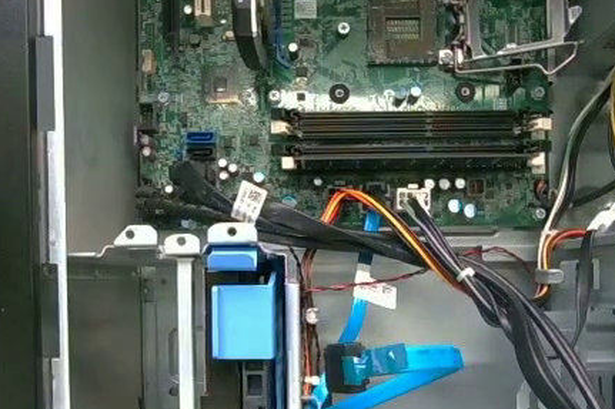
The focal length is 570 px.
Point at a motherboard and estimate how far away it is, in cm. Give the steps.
Position in the image: (298, 71)
Edges: (139, 84), (548, 84)
Size in pixels = 548 − 139 = 409 px
Physical size ≈ 24.3 cm
Depth = focal length × physical size ÷ size in pixels = 570 × 24.3 ÷ 409 = 33.9 cm
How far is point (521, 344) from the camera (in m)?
0.251
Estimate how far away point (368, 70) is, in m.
0.336
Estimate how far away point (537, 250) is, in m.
0.340
